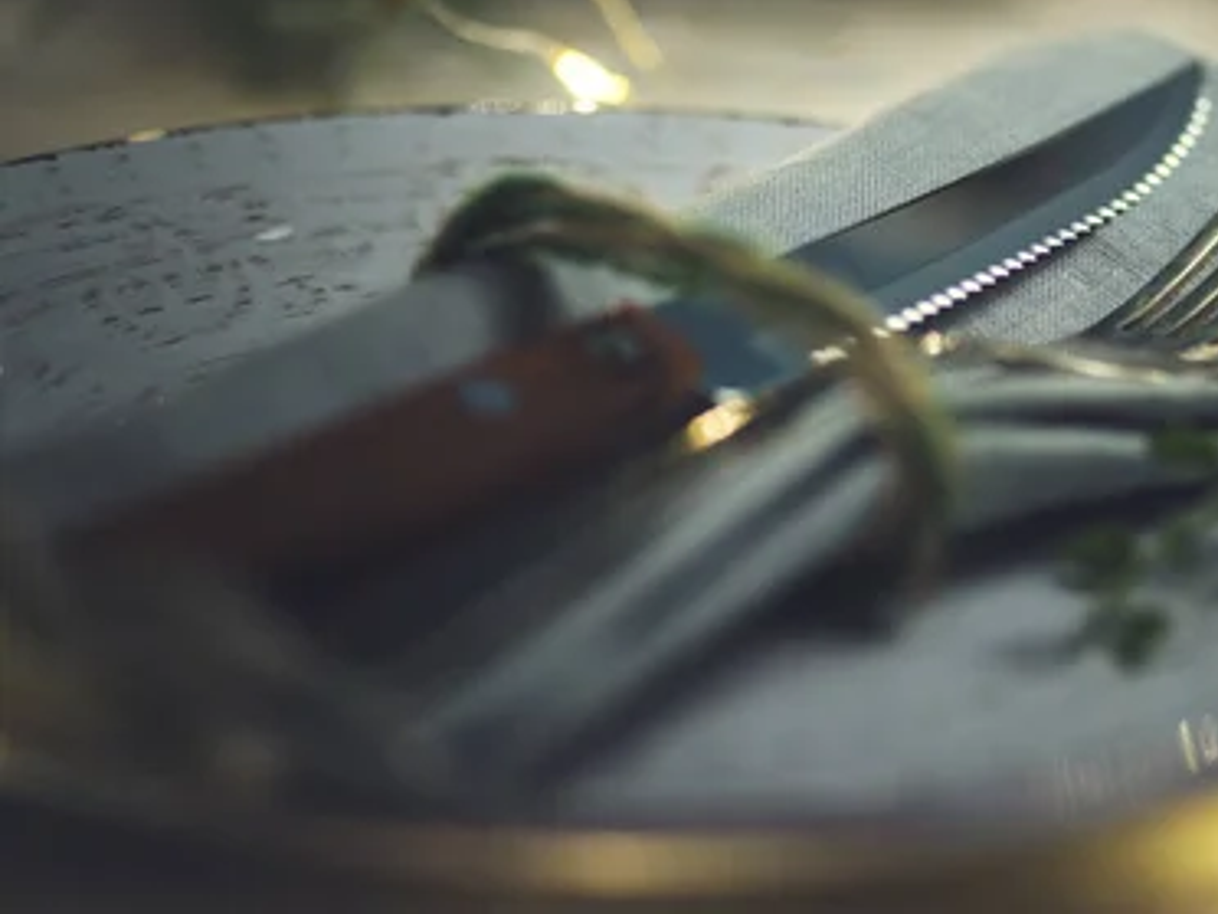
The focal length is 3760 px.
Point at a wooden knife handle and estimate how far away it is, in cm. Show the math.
Position in the image: (424, 453)
Endpoints: (83, 552), (699, 361)
Span in pixels = √((699 - 83)² + (552 - 361)²) = 645 px
Real span ≈ 9.0 cm
Depth = focal length × real span / span in pixels = 3760 × 9.0 / 645 = 52.5 cm
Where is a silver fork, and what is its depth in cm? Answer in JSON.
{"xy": [830, 512], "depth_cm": 52.2}
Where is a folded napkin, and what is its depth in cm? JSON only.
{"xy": [1006, 420], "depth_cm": 55.3}
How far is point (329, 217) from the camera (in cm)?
69.4
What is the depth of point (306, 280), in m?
0.669
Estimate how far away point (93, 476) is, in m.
0.529
